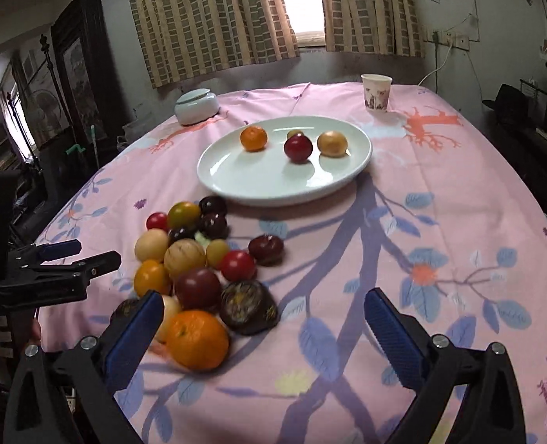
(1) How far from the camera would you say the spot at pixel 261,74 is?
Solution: 44.8 inches
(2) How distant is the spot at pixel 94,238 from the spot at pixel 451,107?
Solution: 33.4 inches
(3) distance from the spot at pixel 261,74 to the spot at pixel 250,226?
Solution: 46.9 inches
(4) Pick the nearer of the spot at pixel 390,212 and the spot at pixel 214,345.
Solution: The spot at pixel 214,345
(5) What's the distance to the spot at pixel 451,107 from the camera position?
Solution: 18.1 inches
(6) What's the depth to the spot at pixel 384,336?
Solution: 3.4 inches
